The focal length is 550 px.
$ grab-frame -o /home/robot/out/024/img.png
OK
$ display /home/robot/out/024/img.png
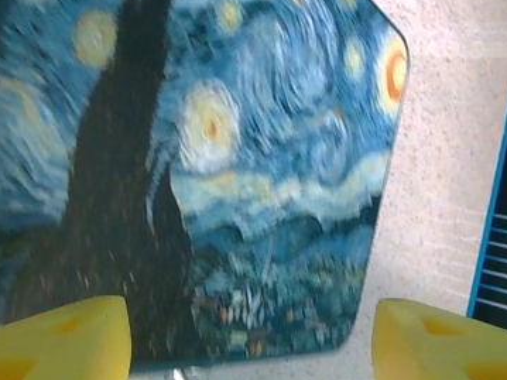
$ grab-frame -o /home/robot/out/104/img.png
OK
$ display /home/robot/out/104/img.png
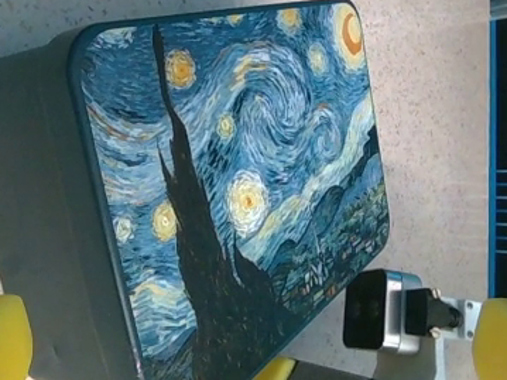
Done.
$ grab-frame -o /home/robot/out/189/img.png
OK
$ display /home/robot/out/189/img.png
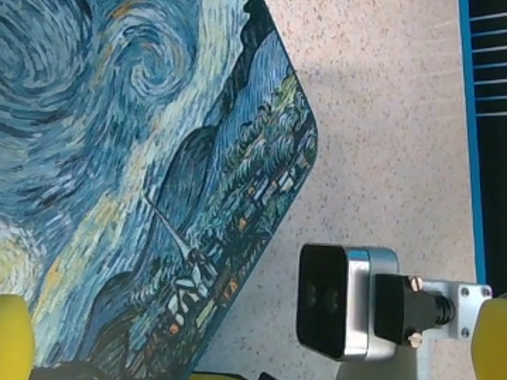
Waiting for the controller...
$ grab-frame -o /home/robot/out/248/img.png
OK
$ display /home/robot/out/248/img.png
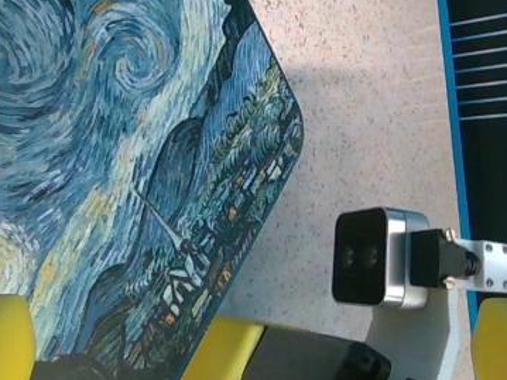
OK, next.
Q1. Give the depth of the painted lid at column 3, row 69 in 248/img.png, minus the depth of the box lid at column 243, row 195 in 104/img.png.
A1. -0.089 m

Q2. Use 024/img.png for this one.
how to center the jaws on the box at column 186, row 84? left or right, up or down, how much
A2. Left by 0.015 m, then up by 0.023 m

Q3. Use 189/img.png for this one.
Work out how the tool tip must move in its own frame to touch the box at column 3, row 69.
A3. Left by 0.047 m, then up by 0.035 m, then forward by 0.029 m

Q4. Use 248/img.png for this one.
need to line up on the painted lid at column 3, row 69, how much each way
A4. Left by 0.048 m, then up by 0.034 m

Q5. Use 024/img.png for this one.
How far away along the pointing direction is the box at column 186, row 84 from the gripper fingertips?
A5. 0.051 m

